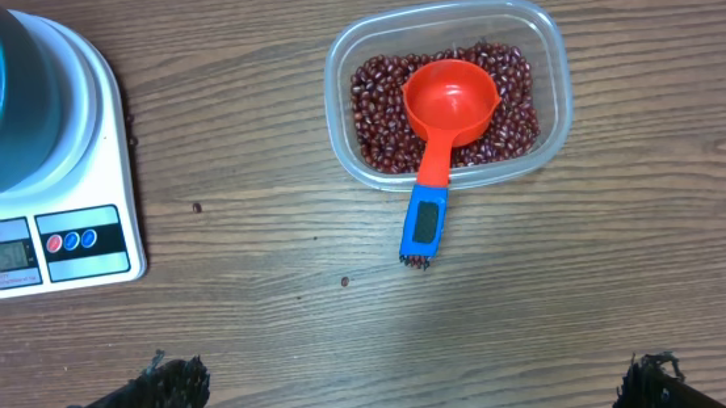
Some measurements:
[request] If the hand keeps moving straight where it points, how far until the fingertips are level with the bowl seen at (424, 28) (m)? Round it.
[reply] Close to 0.25 metres.
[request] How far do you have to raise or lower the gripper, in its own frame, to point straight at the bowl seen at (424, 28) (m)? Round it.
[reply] The TCP, moving up or down in the gripper frame to center on the bowl seen at (424, 28), needs to go 0.07 metres up.
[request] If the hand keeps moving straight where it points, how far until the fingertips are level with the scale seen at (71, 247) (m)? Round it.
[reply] Close to 0.23 metres.
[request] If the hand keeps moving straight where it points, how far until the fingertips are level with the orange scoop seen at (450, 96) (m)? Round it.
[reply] Close to 0.26 metres.
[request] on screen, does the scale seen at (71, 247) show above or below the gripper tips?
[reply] In the picture, the scale seen at (71, 247) is above the gripper tips.
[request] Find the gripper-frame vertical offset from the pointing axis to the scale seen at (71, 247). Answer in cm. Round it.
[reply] The gripper's vertical error to the scale seen at (71, 247), expressed in its own frame, is 8 centimetres down.
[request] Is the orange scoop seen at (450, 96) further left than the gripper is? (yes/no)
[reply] No
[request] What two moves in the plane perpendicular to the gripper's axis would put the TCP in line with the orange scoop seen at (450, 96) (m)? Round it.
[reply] Shift 0.02 metres to the right and 0.03 metres up.
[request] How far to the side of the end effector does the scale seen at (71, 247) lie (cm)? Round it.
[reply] Roughly 28 centimetres to the left.
